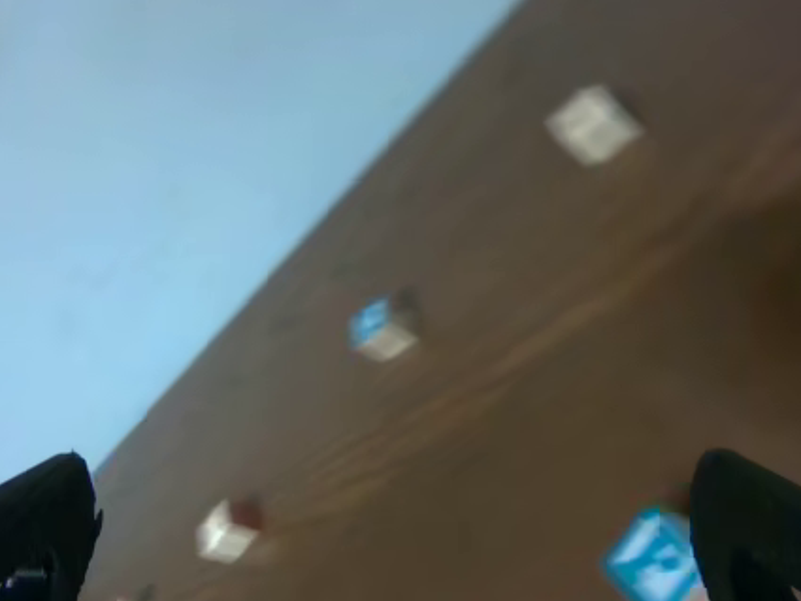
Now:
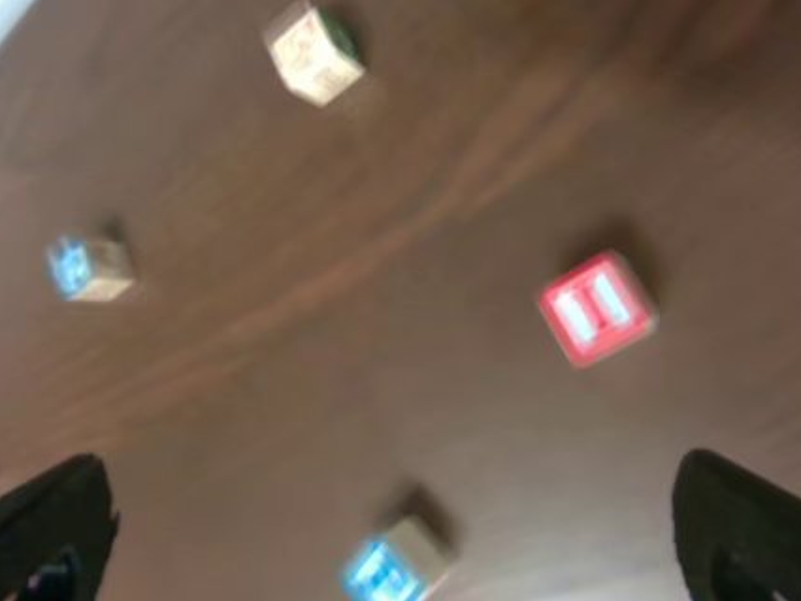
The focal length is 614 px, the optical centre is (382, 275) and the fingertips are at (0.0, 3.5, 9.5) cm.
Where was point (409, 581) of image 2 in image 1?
[689, 553]
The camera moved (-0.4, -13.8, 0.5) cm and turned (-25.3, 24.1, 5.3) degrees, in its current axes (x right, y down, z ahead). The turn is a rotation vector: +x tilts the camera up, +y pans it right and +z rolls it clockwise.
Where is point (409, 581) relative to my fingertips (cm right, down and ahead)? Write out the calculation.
Same point in image 1: (689, 553)
Lens distortion: small
Corrected for the turn = (689, 553) rotated by (25.3, -24.1, -5.3) degrees = (402, 236)
Shift in y = 236 - 581 = -345 px
Pixels from centre = 236 - 275 = -39 px
Depth = (focal length × move down - pixels from centre × move ahead) / shift = (614 × (-13.8) - (-39) × 0.5) / (-345) = (-8473.2 - (-19.5)) / (-345) = -8453.7 / (-345) = 24.5 cm
Right of the camera = (x - centre x) × depth / focal length = (409 - 382) × 24.5 / 614 = 1.1 cm
Down from the camera = (y - centre y) × depth / focal length = (581 - 275) × 24.5 / 614 = 12.2 cm
From the fingertips = (right, down, depth) - fingertips = (1.1, 12.2, 24.5) - (0.0, 3.5, 9.5) = (1.1, 8.7, 15.0) cm
Between the fingers? no
